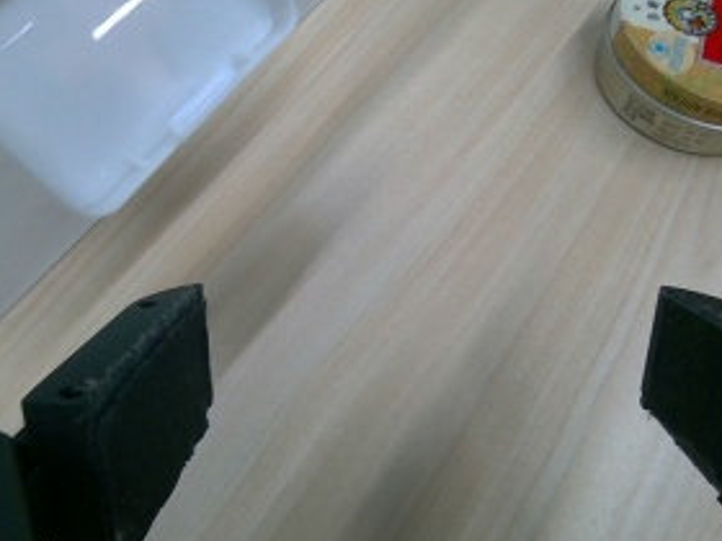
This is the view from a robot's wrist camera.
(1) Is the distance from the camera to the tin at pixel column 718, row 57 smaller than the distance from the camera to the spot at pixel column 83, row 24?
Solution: Nope
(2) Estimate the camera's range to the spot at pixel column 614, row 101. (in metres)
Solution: 0.187m
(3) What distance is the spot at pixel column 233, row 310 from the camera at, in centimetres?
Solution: 16.2cm
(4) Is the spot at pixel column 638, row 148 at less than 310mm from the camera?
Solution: Yep
